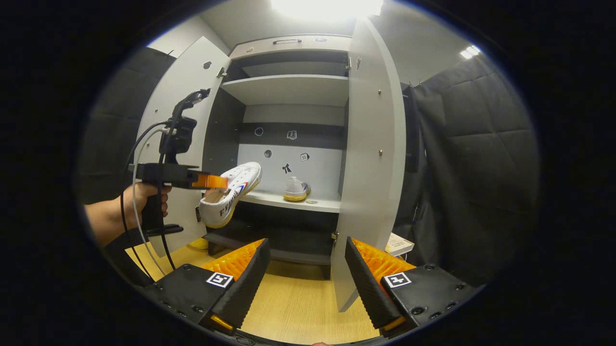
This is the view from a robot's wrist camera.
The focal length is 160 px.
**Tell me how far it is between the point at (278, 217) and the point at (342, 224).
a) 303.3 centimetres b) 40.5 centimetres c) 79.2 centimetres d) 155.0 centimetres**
b) 40.5 centimetres

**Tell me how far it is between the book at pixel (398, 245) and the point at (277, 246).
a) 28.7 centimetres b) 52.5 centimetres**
b) 52.5 centimetres

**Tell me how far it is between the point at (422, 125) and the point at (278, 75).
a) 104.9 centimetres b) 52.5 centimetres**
a) 104.9 centimetres

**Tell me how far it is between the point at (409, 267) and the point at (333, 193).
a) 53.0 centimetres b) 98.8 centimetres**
a) 53.0 centimetres

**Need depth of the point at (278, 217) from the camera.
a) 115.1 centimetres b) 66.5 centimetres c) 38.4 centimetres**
b) 66.5 centimetres

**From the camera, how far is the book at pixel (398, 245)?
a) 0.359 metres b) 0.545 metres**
b) 0.545 metres

